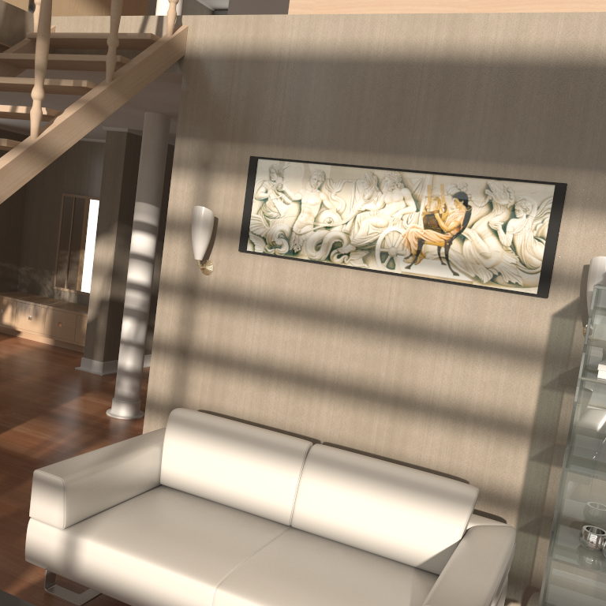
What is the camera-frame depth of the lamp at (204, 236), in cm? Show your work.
Edge pixels: (204, 206), (203, 273)
Actual size parallel to the image plane ≈ 34.7 cm
Size in pixels = √((204 - 203)² + (273 - 206)²) = 67 px
Focal length ≈ 700 px
Depth = focal length × actual size / size in pixels = 700 × 34.7 / 67 = 362.5 cm
